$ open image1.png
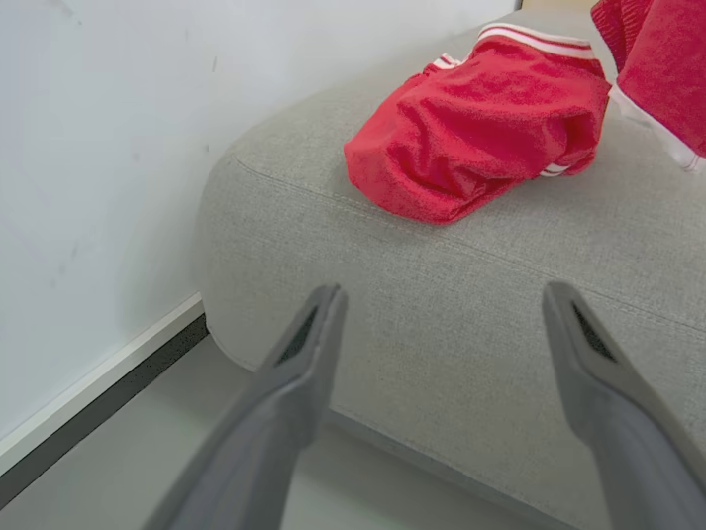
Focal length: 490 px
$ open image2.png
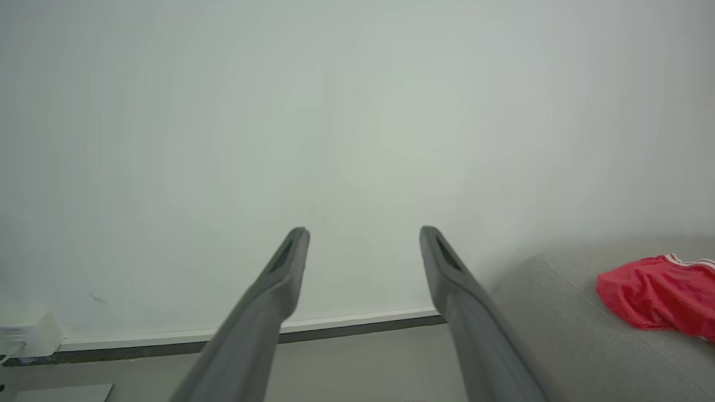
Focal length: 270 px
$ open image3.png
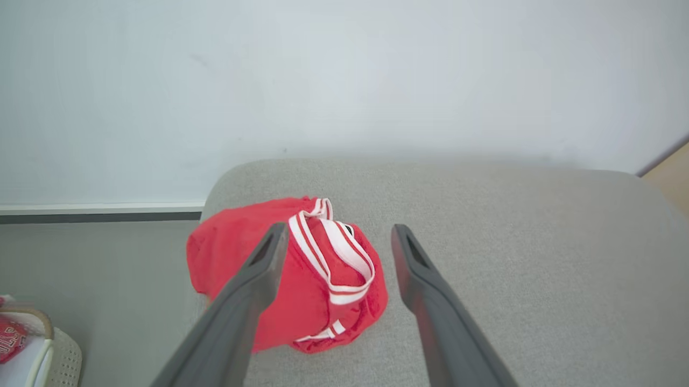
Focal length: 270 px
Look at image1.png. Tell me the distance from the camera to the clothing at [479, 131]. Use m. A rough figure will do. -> 0.33
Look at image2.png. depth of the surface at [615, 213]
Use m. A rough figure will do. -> 0.79
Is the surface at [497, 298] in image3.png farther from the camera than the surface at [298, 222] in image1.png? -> Nope.
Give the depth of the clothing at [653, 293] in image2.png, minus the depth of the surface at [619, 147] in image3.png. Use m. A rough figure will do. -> -0.19
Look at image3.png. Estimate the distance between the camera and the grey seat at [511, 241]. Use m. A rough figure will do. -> 0.39
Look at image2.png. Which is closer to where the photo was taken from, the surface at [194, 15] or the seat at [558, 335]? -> surface at [194, 15]
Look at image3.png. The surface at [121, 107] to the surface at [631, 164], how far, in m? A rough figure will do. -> 1.14
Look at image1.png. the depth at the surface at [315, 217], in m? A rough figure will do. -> 0.40
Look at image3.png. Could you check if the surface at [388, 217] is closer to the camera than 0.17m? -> Nope.
